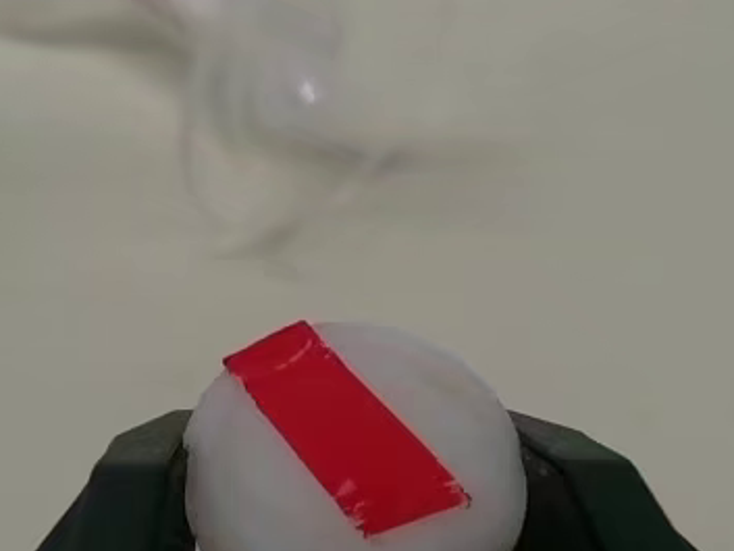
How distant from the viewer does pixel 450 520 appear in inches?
2.89

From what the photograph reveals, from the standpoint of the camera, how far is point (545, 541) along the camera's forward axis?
77mm

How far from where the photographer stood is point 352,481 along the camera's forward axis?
0.244ft

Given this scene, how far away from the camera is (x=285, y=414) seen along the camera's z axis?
0.263 ft

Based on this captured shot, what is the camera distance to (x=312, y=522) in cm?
7.2

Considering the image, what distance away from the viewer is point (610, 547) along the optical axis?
6.8cm

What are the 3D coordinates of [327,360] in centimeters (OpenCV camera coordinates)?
(-0.4, 0.9, 8.5)

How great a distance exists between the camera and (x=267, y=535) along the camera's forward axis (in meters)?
0.072

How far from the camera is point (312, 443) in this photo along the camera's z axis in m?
0.077

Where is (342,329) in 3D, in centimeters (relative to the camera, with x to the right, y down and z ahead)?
(-0.3, 0.6, 9.0)

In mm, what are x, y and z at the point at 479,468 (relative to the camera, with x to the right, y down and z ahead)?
(11, 18, 78)

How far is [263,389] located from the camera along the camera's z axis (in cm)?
8.3
